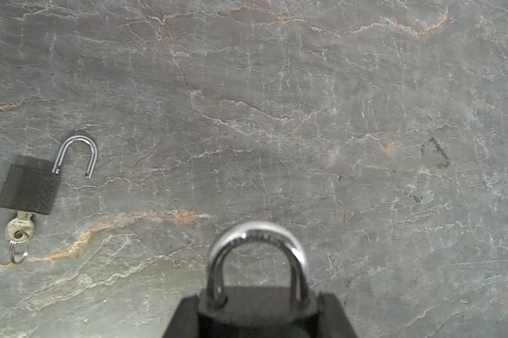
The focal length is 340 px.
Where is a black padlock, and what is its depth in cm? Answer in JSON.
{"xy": [256, 323], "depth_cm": 7.9}
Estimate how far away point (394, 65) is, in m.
0.407
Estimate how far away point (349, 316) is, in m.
0.330
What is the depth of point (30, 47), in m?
0.258
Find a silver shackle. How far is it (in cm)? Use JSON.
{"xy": [266, 232], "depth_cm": 8.4}
